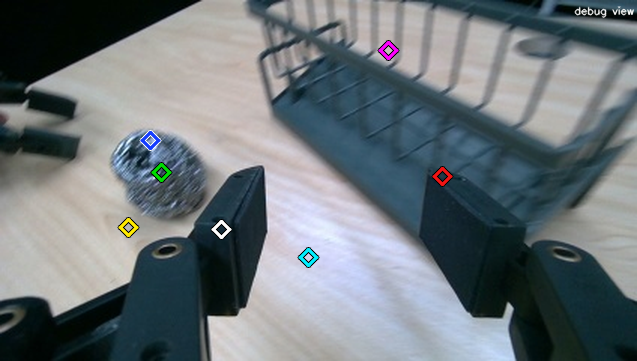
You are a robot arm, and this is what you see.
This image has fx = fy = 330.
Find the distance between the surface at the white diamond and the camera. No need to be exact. 7 cm
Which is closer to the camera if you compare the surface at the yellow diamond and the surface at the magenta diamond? The surface at the yellow diamond
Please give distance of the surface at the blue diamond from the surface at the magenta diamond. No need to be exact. 28 cm
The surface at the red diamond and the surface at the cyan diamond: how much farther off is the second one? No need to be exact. 10 cm
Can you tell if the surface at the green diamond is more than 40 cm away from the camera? No
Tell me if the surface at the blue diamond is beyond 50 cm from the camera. No
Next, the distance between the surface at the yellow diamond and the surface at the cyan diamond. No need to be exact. 14 cm
